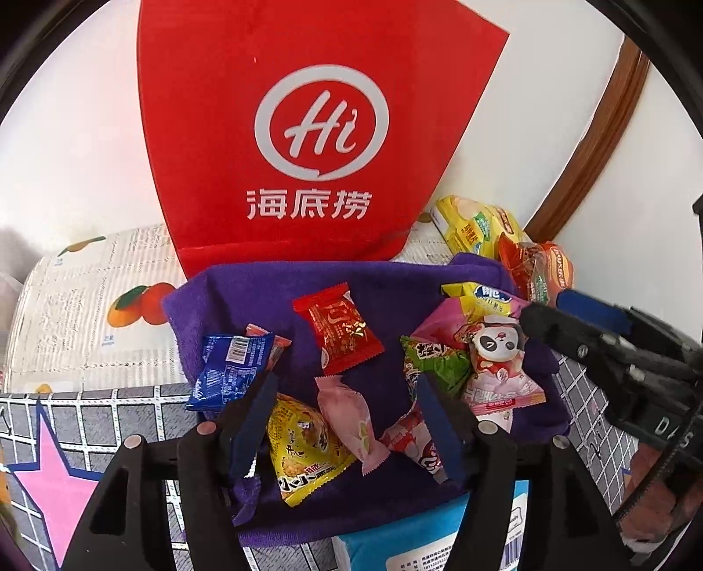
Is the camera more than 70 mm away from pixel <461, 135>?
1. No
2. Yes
2. Yes

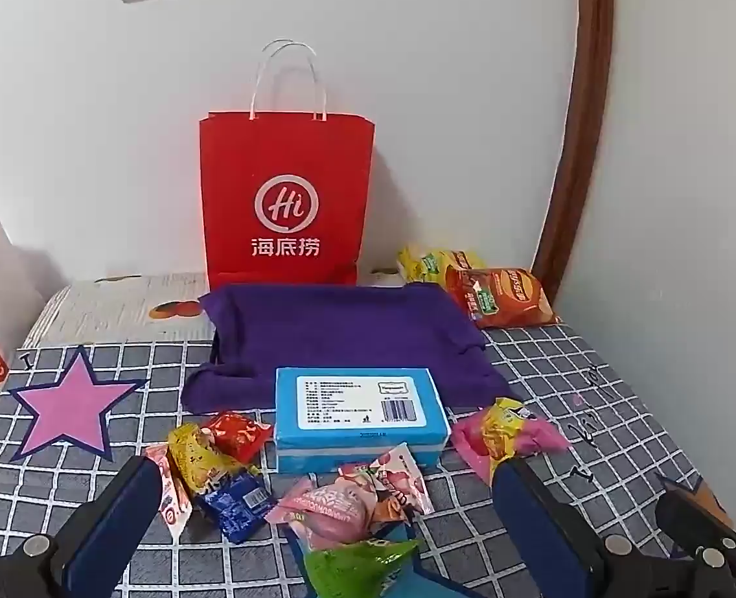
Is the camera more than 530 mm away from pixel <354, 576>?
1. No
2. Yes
1. No

